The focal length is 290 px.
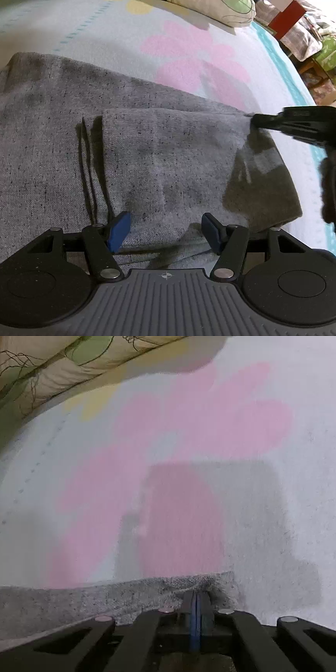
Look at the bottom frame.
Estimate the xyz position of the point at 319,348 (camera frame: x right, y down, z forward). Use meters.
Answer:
(0.164, -0.183, 0.265)

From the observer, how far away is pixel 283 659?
0.195 ft

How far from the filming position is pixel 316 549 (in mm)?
148

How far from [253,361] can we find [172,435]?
0.14 m

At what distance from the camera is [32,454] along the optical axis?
1.371ft

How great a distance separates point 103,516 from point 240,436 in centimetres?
13.1

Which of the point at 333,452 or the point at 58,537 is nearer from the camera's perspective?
the point at 333,452

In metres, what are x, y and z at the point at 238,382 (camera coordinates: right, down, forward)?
(0.070, -0.129, 0.281)

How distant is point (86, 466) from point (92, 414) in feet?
0.39

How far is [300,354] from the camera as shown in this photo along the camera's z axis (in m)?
0.27

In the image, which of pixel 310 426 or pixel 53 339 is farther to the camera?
pixel 53 339

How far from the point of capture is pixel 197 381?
0.32m

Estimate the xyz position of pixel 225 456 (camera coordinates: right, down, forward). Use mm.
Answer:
(44, -37, 222)

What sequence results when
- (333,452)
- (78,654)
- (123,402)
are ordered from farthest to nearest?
(123,402)
(333,452)
(78,654)

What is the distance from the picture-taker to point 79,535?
24.5 centimetres

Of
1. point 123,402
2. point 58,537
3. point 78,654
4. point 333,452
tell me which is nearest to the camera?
point 78,654

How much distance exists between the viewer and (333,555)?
0.461ft

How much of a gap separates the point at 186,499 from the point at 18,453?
0.38 m

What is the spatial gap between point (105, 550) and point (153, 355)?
1.138ft

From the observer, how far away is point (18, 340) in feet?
1.38

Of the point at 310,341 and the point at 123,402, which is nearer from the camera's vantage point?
the point at 310,341

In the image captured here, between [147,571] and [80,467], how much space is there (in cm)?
17.3

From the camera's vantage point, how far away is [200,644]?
8.8 centimetres
